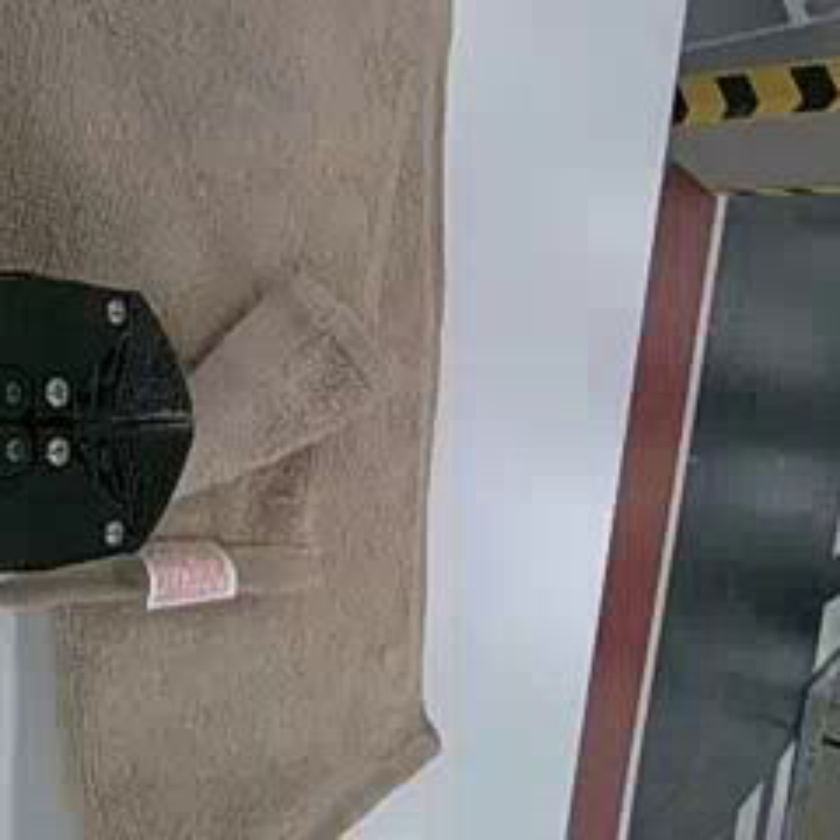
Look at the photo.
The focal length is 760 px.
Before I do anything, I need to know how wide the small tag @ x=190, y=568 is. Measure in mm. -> Close to 18 mm.
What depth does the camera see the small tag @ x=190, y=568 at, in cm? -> Estimated at 23.7 cm.
